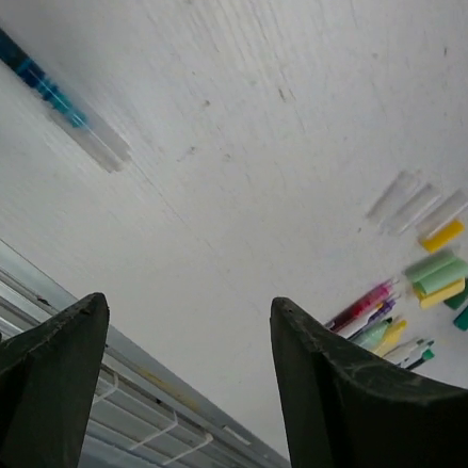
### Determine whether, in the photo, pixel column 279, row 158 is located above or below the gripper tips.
above

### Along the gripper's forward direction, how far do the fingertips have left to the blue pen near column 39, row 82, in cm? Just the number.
9.2

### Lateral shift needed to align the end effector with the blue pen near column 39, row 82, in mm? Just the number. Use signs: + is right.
-66

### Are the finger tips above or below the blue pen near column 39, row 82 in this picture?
below

